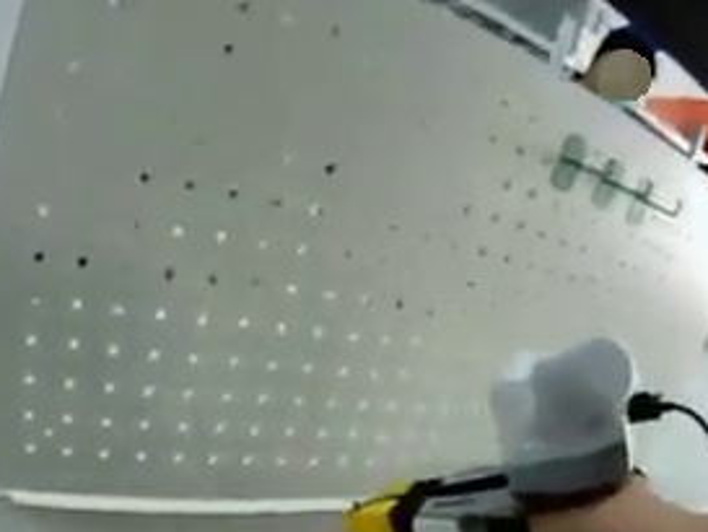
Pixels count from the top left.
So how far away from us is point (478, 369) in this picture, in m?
~0.428 meters.
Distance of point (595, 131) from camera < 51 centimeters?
Yes.
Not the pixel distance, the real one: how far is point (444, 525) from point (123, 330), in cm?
~21.3 centimeters.
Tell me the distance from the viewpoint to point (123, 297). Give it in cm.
~29.8 centimeters.
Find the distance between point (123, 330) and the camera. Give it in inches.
~12.0 inches.
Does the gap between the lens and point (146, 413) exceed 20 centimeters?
Yes.
